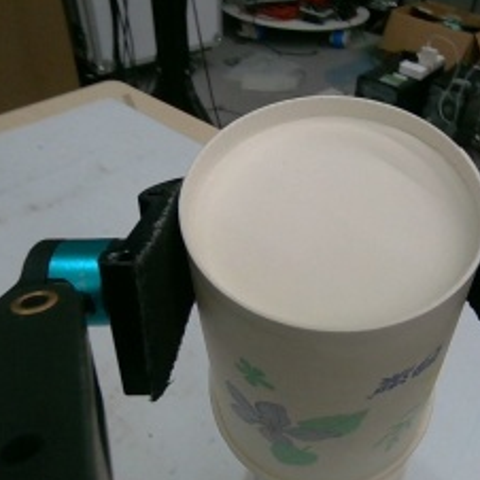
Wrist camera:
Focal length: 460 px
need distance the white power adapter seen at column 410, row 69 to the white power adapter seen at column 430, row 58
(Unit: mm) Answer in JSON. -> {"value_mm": 114}
